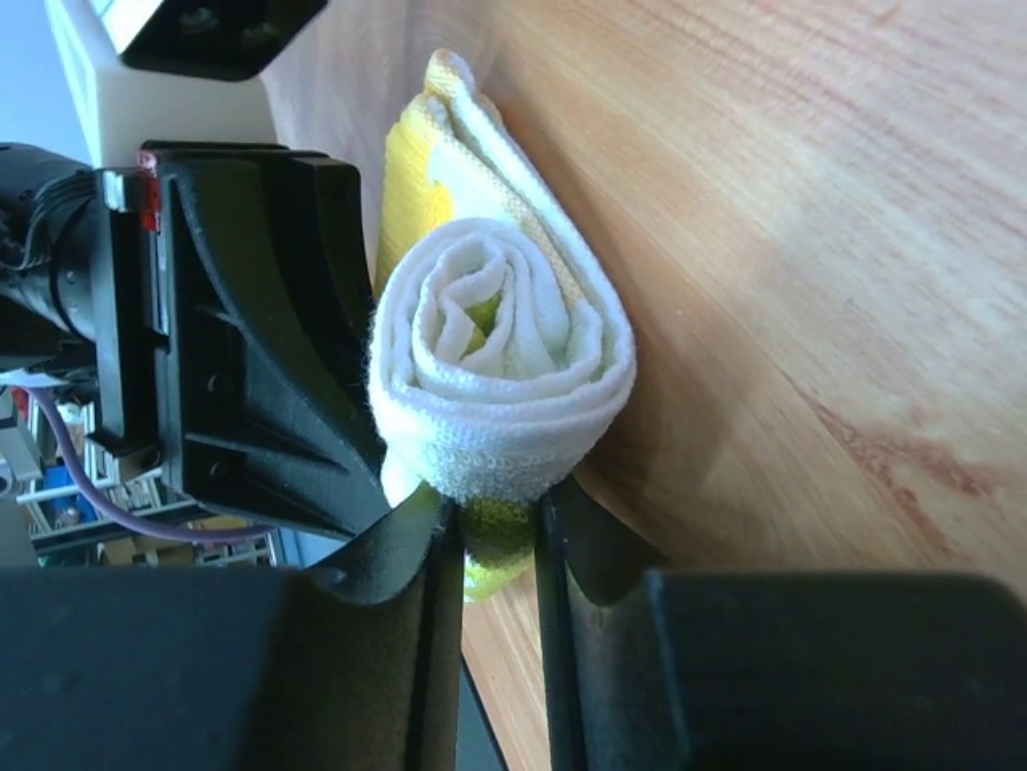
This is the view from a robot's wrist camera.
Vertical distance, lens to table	3.0 inches
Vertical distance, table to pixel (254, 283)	2.3 inches
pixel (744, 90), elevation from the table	0.0 inches
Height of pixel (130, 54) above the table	3.1 inches
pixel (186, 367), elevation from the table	3.1 inches
